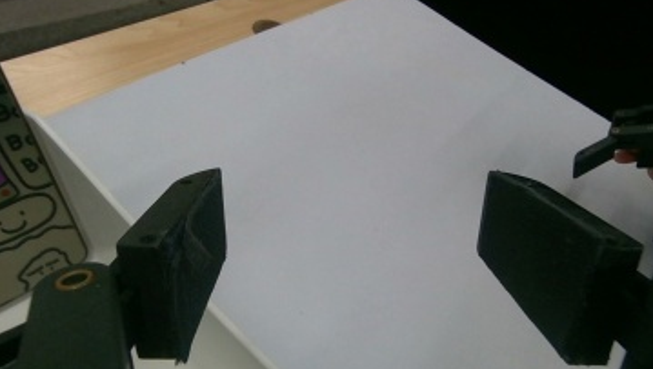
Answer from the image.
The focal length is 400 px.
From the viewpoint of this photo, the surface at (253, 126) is 363 mm away.
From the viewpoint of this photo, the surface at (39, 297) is 62 mm away.
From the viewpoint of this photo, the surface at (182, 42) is 441 mm away.
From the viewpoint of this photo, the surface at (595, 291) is 72 mm away.
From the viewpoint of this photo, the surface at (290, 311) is 268 mm away.
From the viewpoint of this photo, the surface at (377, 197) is 352 mm away.
